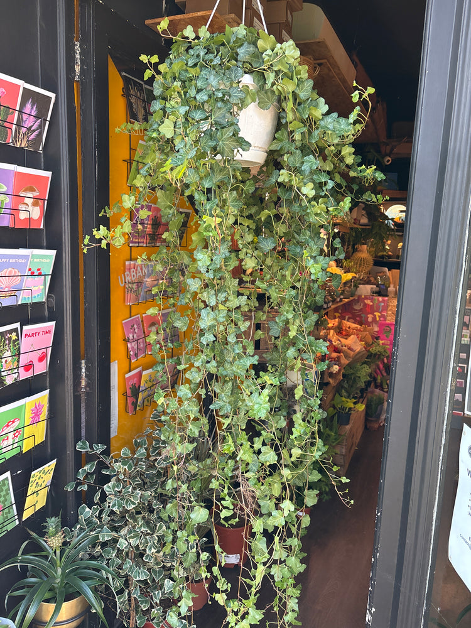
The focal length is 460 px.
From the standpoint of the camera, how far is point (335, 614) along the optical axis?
2.30 meters

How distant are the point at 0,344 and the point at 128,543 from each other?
0.83 meters

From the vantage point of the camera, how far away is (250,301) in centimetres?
154

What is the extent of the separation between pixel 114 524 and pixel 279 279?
1.07 metres

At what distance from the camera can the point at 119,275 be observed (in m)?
1.94

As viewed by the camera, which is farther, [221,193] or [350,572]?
[350,572]

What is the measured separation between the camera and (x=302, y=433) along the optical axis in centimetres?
143

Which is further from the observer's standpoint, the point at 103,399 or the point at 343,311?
the point at 343,311

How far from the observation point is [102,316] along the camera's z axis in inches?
71.2

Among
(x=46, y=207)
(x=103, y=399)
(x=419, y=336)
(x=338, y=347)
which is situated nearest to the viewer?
(x=419, y=336)

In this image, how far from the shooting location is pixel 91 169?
1697 mm

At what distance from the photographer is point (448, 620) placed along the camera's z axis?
1.06 metres

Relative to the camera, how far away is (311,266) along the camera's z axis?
129 centimetres

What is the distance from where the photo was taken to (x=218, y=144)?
1211mm

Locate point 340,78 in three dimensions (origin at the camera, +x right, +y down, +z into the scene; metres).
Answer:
(0.54, -1.21, 2.33)

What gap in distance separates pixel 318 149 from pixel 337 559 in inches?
96.0

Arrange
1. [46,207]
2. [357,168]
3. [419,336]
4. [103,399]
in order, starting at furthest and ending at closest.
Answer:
[103,399] → [46,207] → [357,168] → [419,336]

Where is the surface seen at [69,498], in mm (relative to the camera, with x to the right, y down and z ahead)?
(-641, 714, 1758)

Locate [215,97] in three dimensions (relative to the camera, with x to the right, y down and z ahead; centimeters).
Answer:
(-5, -57, 120)

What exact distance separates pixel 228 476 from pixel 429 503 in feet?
2.14

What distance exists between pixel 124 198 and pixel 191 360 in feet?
1.84

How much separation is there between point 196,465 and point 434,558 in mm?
819

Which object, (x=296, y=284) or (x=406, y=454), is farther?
(x=296, y=284)
